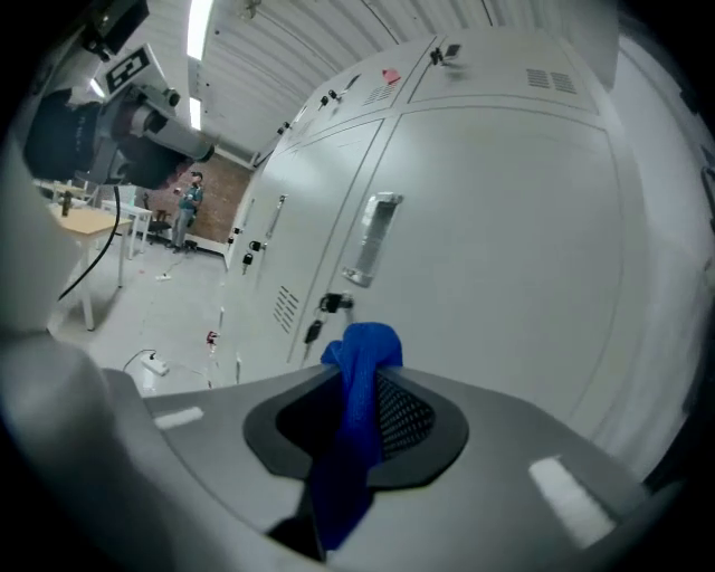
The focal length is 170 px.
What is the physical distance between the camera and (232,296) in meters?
0.468

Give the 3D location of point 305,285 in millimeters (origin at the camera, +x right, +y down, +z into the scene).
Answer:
(-79, 3, 232)

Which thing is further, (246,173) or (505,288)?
(246,173)

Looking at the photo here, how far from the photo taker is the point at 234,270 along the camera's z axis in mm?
502

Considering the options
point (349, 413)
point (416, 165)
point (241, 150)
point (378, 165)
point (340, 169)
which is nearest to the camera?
point (349, 413)

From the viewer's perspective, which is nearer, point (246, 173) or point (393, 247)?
point (393, 247)

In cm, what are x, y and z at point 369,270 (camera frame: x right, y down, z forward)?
(0.8, -1.3, 17.0)

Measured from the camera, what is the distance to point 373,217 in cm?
17.7

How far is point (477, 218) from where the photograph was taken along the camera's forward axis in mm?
114

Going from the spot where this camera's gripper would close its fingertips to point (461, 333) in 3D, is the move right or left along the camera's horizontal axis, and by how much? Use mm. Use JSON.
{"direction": "right", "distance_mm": 81}

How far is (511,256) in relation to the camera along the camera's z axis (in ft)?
0.318

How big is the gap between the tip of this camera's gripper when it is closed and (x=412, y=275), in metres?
0.087

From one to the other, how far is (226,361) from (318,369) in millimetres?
629

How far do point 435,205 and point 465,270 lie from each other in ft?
0.215

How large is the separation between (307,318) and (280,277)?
10.9cm

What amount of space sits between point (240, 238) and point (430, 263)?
628 millimetres

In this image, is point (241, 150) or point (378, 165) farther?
point (241, 150)

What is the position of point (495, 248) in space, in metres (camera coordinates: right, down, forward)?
(0.099, -0.026, 0.104)

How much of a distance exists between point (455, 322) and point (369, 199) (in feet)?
0.515

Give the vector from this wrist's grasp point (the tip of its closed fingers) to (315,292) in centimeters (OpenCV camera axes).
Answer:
(-5.3, -4.1, 11.0)

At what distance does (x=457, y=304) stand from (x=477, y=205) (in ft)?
0.272

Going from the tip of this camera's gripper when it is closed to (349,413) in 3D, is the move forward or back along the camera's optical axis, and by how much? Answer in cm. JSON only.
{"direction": "back", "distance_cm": 2.3}

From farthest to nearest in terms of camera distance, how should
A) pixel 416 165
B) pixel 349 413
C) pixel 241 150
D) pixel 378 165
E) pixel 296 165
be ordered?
pixel 241 150
pixel 296 165
pixel 378 165
pixel 416 165
pixel 349 413

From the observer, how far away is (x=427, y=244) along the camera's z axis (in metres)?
0.138

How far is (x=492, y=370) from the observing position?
9.3cm

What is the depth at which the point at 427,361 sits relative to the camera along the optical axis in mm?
123

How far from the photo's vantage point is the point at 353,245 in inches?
7.42
